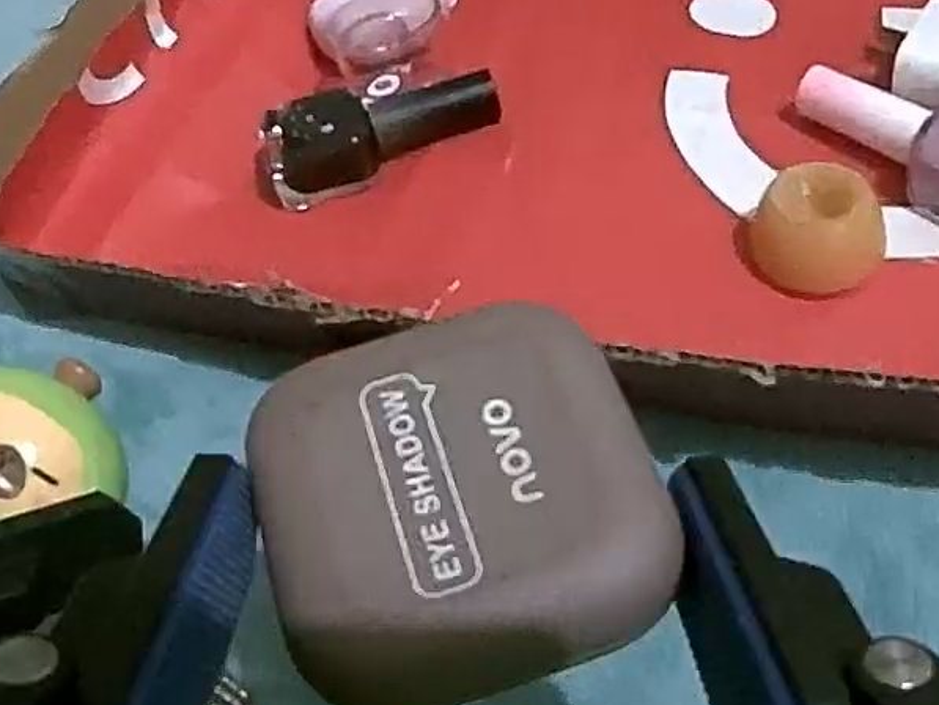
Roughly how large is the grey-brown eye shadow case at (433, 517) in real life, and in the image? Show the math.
True size ≈ 4.8 cm
Edges: (267, 571), (649, 449)
Apparent size = sqrt((649 - 267)^2 + (571 - 449)^2) = 401 px
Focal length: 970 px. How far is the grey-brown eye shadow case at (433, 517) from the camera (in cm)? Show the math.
Depth = focal length * true size / apparent size = 970 * 4.8 / 401 = 11.6 cm
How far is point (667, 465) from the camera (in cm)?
21.7
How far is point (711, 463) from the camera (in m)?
0.11
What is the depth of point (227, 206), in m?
0.32
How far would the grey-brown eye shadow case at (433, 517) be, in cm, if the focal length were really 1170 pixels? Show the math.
Depth = focal length * true size / apparent size = 1170 * 4.8 / 401 = 14.0 cm
